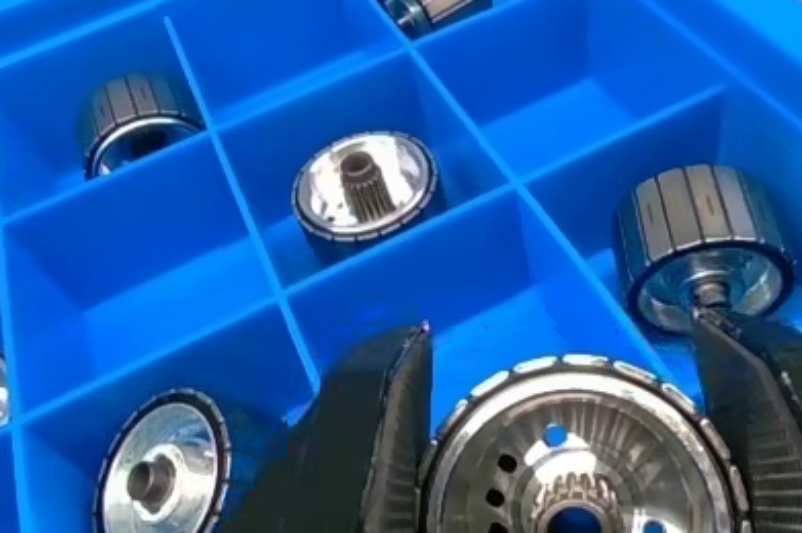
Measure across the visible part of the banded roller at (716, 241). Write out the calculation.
True span ≈ 3.1 cm
Opposite edges: (621, 268), (777, 224)
Span in pixels = √((777 - 621)² + (268 - 224)²) = 162 px
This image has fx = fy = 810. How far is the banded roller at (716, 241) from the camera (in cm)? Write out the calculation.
Distance = focal length × true span / span in pixels = 810 × 3.1 / 162 = 15.5 cm
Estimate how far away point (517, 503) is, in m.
0.095
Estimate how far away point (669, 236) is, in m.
0.158
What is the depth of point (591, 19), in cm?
21.5
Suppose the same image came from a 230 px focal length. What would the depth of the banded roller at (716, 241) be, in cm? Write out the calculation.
Distance = focal length × true span / span in pixels = 230 × 3.1 / 162 = 4.4 cm
